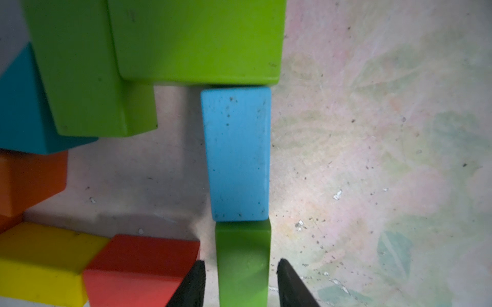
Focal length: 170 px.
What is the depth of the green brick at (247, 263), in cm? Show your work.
Physical size ≈ 2.8 cm
Opposite edges: (217, 263), (269, 263)
Size in pixels = 269 − 217 = 52 px
Distance = focal length × physical size ÷ size in pixels = 170 × 2.8 ÷ 52 = 9.2 cm
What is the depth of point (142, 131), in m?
0.079
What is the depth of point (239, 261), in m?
0.090
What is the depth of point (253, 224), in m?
0.085
